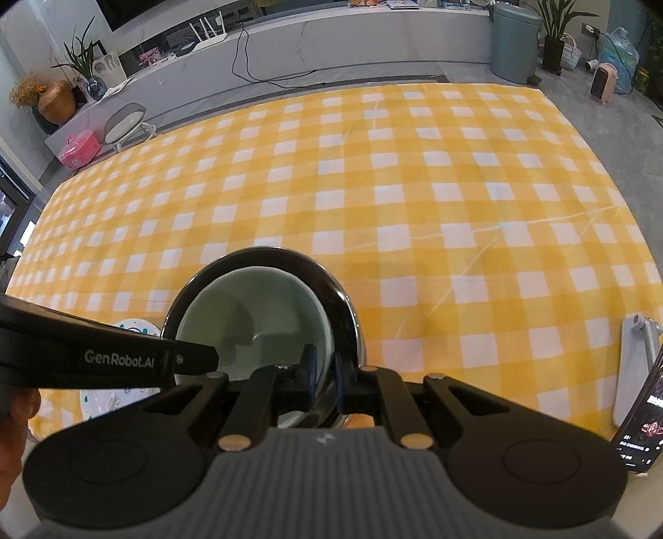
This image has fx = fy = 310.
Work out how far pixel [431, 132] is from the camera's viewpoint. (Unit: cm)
35.6 cm
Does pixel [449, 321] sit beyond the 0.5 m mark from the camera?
no
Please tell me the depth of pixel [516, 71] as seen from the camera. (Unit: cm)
99.1 cm
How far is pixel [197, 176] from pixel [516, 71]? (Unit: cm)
145.5 cm
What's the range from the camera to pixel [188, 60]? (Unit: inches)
46.7 in
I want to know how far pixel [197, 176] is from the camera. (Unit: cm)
40.2 cm
